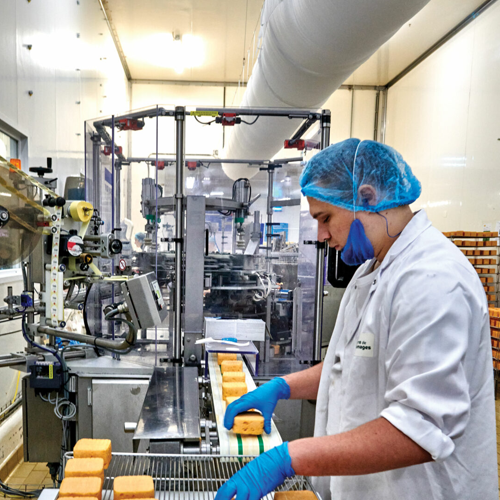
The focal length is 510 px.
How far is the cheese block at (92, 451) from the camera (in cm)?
132.6
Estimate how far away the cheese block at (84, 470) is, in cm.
122.2
